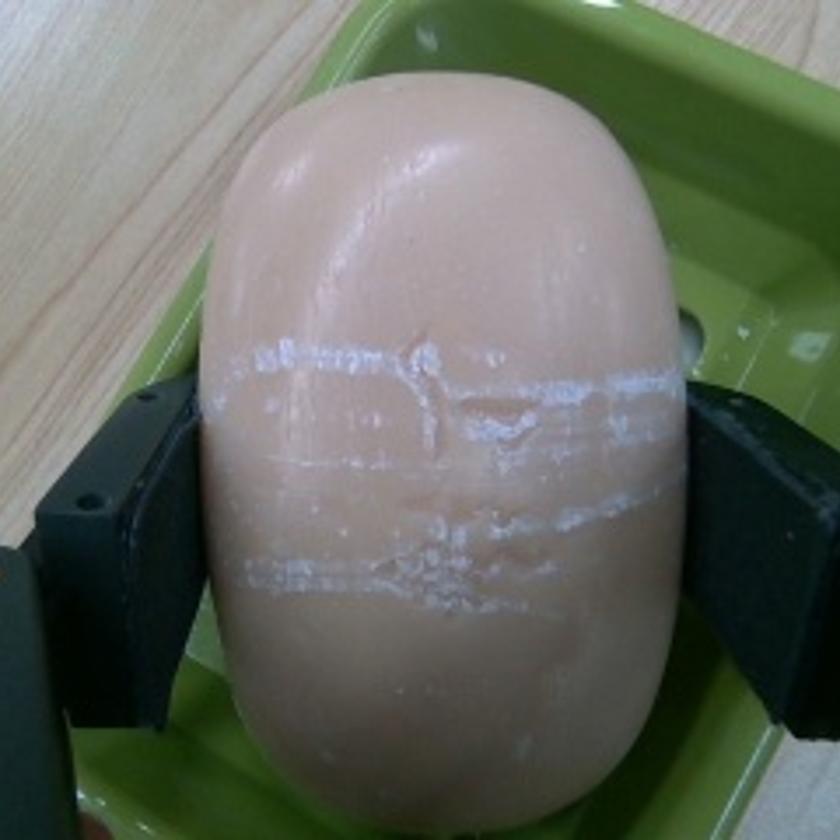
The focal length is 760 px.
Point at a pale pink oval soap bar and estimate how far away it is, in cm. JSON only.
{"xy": [446, 386], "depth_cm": 7.2}
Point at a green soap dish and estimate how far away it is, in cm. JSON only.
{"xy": [831, 218], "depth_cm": 10.7}
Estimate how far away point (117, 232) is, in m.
0.14
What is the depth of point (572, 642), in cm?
7.6
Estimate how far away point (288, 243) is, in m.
0.08
